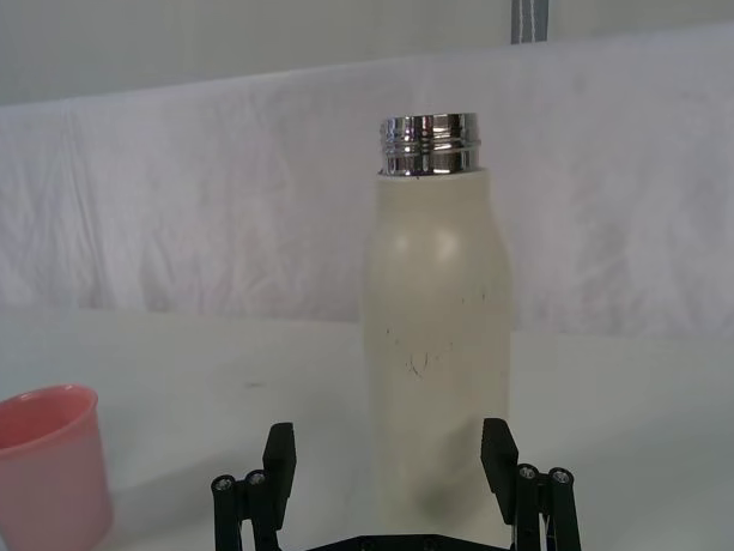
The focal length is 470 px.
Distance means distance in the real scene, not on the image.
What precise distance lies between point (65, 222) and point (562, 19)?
827 millimetres

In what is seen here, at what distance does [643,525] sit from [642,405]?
0.13 meters

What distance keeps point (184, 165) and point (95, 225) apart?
20.4cm

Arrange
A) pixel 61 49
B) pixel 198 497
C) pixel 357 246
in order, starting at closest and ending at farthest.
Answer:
pixel 198 497, pixel 357 246, pixel 61 49

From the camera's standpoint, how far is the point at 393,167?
6.95 inches

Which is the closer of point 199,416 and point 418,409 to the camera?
point 418,409

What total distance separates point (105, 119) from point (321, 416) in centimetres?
57.2

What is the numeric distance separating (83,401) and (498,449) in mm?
254

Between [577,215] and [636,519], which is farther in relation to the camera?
[577,215]

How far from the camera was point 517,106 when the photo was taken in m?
0.53

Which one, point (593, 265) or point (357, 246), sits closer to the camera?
point (593, 265)

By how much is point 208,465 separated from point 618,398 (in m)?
0.33

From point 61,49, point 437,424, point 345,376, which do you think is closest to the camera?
point 437,424

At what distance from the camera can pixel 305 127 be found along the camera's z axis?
60.2cm

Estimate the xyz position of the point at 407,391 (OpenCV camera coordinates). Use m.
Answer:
(0.016, 0.045, 0.183)

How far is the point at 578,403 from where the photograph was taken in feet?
1.25

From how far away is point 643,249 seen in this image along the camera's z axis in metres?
0.53

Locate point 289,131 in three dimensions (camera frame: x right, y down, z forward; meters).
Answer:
(-0.100, -0.186, 0.610)

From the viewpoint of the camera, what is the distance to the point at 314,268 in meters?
0.65

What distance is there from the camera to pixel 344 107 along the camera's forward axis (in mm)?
580

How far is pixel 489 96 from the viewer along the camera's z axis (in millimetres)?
531

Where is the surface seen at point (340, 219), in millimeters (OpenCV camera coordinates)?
(-34, -73, 620)

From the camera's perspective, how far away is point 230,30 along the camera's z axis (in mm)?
855
